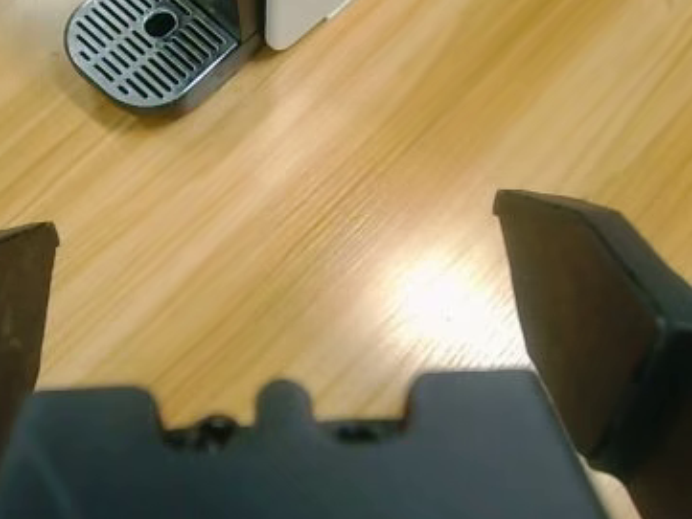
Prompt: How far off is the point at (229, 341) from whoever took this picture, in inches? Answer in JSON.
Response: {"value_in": 11.8}

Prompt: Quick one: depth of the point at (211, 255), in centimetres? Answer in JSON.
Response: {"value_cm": 31.0}

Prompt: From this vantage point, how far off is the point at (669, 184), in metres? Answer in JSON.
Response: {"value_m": 0.367}

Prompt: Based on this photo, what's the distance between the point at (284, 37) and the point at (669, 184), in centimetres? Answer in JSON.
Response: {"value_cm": 24.4}

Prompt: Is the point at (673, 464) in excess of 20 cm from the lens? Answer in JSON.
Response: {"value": false}

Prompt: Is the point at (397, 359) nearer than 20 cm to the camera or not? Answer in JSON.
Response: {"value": false}

